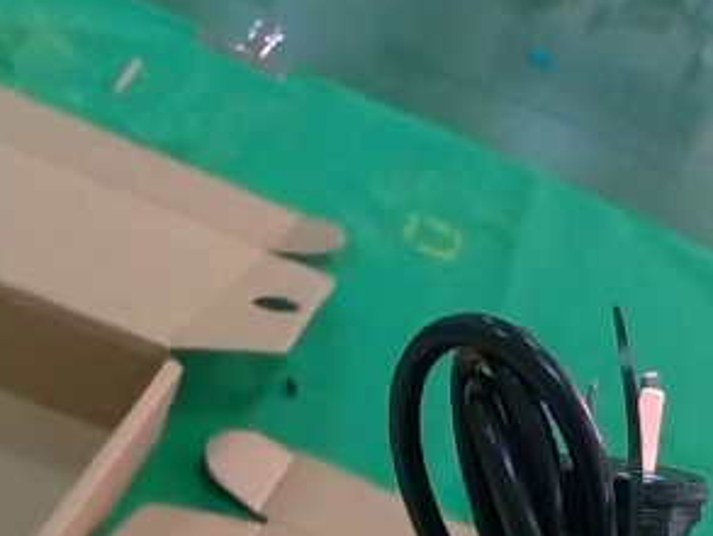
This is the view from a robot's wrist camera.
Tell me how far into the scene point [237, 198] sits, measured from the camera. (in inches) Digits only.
24.5
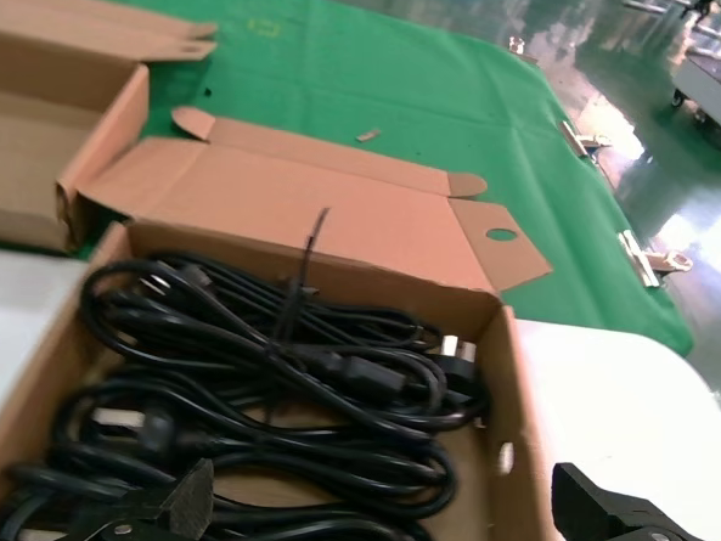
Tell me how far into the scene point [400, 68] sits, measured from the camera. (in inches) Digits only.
25.3
